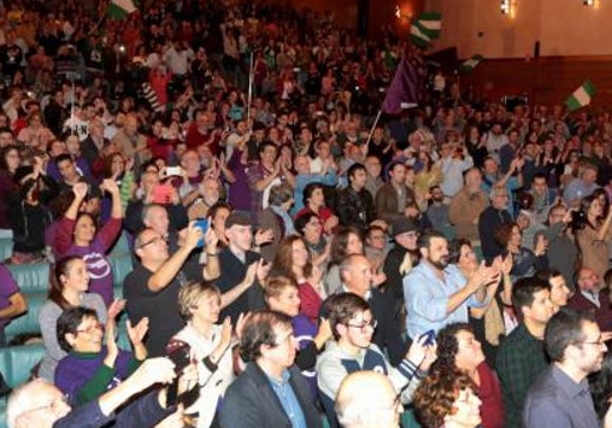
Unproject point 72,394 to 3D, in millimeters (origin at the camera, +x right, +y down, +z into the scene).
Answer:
(-1039, 809, 3522)

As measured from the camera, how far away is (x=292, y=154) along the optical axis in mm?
9448

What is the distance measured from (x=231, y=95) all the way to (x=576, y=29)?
9.55 m

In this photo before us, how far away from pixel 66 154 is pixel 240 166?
79.3 inches

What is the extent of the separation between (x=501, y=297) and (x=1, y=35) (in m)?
12.5

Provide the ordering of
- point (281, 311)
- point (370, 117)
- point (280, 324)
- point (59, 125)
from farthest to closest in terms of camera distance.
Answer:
1. point (370, 117)
2. point (59, 125)
3. point (281, 311)
4. point (280, 324)

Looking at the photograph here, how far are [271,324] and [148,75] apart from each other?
41.3ft

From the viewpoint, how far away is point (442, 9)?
2438 cm

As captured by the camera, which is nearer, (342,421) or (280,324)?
(342,421)

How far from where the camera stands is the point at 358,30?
2596cm

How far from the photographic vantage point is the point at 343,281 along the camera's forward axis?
4.94 metres

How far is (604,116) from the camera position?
632 inches

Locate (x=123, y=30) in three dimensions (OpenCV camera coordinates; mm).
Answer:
(-4090, -4170, 17243)

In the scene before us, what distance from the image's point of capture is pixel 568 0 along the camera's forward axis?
743 inches

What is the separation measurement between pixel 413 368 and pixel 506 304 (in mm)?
2168

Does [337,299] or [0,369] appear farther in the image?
[0,369]

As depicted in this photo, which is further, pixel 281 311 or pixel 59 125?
pixel 59 125

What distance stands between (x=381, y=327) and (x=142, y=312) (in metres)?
1.54

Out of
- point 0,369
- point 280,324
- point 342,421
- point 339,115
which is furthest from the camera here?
point 339,115

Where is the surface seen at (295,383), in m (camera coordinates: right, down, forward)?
(-0.04, 0.77, 3.47)

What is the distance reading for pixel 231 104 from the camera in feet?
47.1

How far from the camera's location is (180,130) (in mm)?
11198

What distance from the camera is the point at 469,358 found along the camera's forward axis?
3364 mm
